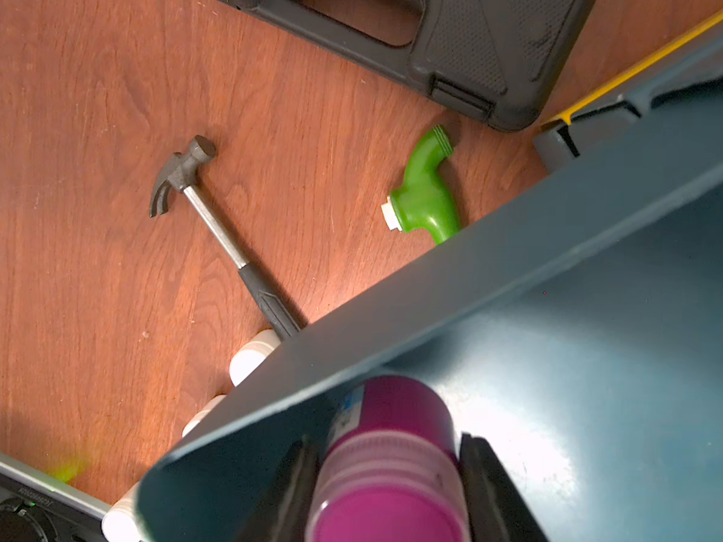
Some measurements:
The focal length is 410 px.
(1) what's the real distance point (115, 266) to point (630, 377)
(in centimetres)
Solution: Roughly 34.8 centimetres
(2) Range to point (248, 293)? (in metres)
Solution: Roughly 0.313 metres
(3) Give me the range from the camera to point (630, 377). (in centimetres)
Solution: Roughly 12.4 centimetres
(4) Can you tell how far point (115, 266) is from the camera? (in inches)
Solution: Roughly 13.2 inches
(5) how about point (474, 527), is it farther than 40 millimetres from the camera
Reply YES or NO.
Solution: YES
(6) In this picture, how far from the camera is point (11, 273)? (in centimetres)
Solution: Roughly 36.1 centimetres
